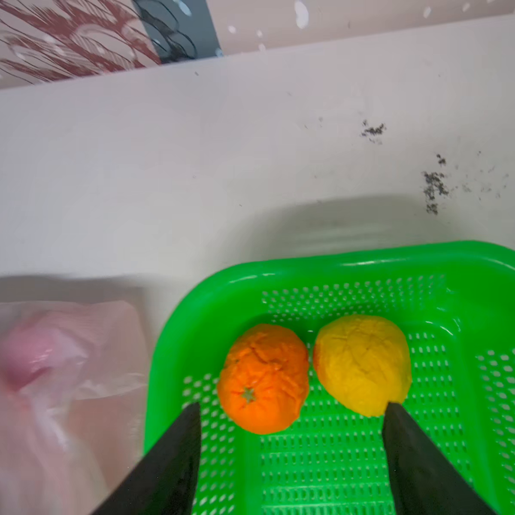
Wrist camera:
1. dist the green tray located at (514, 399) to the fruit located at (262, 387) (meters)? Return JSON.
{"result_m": 0.179}
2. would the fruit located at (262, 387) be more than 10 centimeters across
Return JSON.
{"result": false}
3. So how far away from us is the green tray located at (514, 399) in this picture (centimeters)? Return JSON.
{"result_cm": 20.6}
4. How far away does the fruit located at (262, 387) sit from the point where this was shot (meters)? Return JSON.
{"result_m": 0.193}
